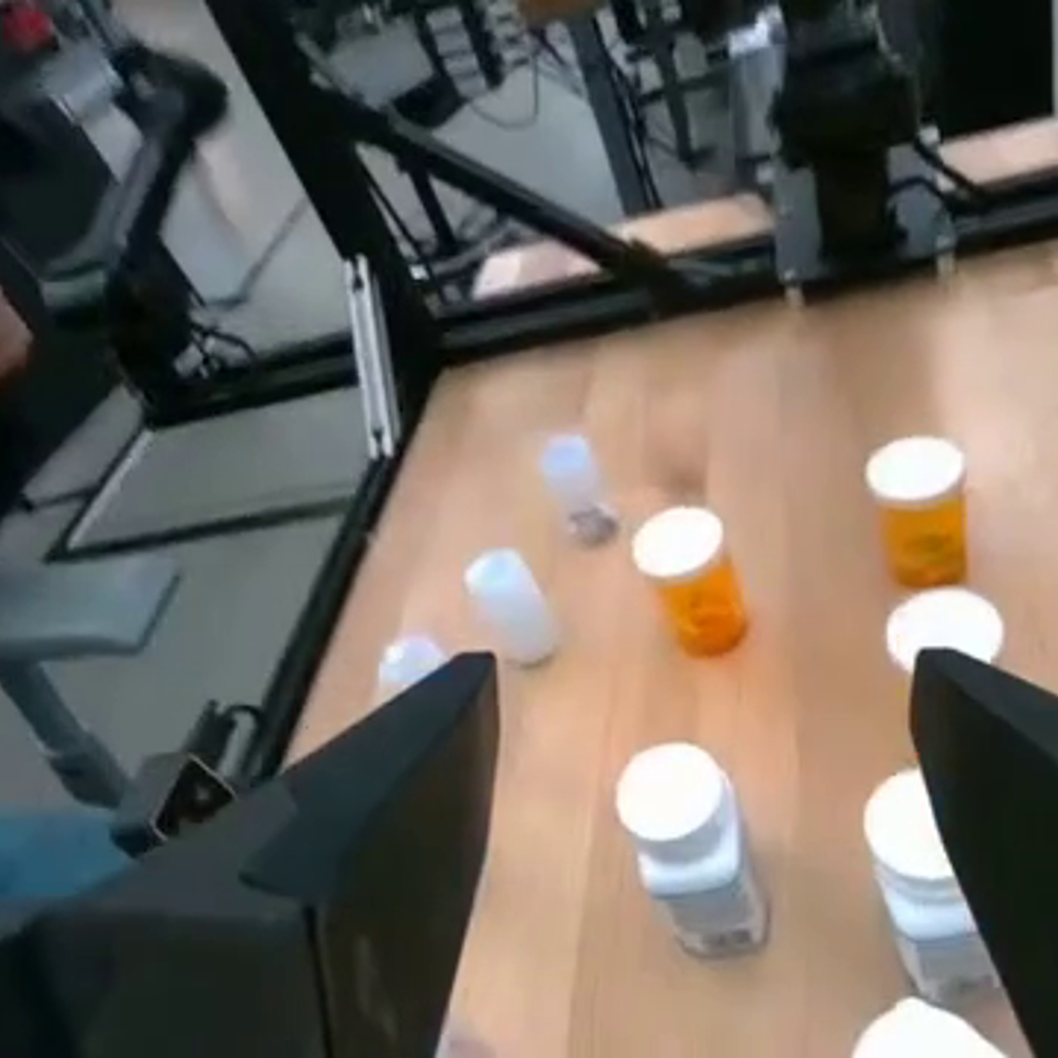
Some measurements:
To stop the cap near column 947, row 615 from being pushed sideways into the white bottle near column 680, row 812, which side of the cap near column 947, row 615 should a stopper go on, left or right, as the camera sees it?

left

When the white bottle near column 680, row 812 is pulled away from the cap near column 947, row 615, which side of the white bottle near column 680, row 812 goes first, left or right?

left

